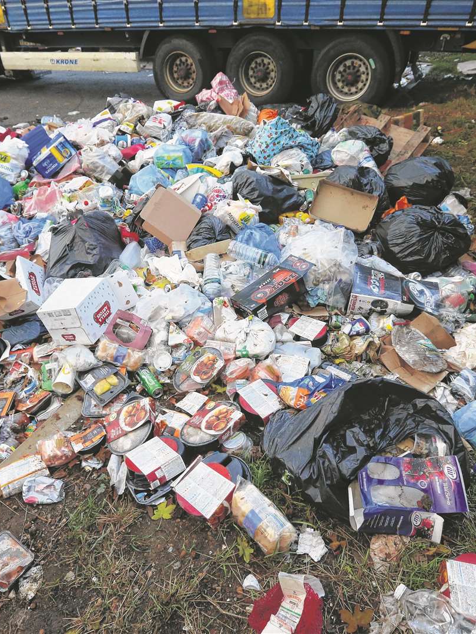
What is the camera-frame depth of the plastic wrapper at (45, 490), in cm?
217.0
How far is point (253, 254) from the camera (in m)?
3.23
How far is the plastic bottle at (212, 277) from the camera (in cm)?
310.0
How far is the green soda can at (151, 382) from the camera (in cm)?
261.1
